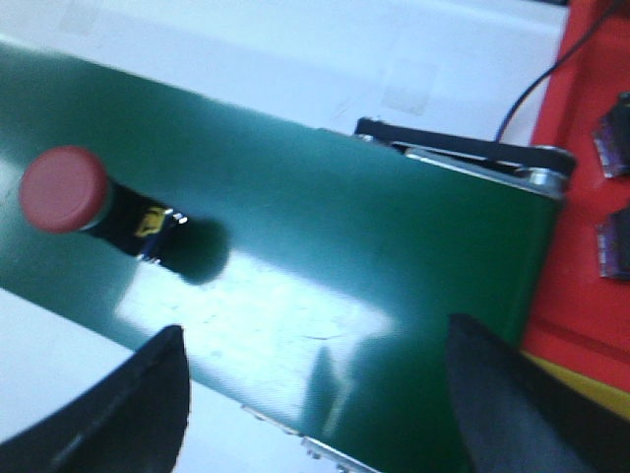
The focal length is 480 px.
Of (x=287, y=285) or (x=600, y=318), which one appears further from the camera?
(x=600, y=318)

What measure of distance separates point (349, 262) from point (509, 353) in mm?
151

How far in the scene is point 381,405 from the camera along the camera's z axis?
22.4 centimetres

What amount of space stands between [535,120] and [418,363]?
0.180m

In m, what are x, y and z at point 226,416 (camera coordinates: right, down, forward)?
(-0.053, 0.119, 0.305)

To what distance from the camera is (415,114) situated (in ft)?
1.085

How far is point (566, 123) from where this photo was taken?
296mm

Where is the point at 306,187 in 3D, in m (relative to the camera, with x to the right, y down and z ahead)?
(-0.003, -0.020, 0.255)

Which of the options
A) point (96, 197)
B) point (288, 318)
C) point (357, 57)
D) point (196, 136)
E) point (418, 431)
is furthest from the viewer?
point (357, 57)

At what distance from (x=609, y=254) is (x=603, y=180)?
5.1 centimetres

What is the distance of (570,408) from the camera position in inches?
2.92

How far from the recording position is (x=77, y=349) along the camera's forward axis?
0.329 metres

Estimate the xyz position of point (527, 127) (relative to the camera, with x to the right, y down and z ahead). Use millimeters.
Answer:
(137, -62, 311)

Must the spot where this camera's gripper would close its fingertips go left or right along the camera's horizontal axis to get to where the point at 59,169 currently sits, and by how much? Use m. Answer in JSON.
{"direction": "left", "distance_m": 0.097}

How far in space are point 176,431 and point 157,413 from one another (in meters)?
0.013

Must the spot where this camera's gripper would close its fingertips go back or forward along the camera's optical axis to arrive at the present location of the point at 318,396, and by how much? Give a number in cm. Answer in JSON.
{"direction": "forward", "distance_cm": 11.3}

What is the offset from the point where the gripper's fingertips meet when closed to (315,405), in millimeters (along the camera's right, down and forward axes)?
(-1, 53, 112)

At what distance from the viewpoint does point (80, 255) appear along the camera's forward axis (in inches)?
10.47

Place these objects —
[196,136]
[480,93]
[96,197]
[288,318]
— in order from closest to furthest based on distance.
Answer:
[96,197] → [288,318] → [196,136] → [480,93]

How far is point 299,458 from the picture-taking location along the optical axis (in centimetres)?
29.2

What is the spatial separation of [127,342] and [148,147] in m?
0.107

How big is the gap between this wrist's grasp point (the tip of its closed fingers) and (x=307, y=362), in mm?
123

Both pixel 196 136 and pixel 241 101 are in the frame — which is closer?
pixel 196 136

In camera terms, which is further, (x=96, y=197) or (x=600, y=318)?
(x=600, y=318)

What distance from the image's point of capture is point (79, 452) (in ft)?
0.217

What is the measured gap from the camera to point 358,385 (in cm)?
22.8

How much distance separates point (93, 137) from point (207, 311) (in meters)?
0.125
